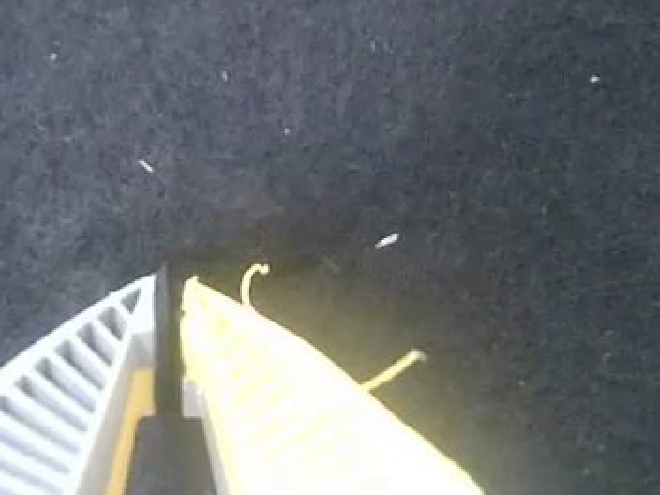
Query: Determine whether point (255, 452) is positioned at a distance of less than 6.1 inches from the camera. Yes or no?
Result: yes
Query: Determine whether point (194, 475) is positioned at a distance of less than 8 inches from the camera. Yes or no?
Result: yes
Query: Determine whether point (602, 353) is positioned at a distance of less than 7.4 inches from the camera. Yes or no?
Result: yes
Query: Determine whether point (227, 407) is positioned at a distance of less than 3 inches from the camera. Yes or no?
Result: no
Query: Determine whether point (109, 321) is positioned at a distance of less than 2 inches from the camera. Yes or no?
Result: no
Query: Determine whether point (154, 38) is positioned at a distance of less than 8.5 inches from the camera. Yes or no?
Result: yes
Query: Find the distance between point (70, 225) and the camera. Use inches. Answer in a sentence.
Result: I'd say 5.2 inches.
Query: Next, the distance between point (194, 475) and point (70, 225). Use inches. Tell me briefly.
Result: roughly 1.7 inches
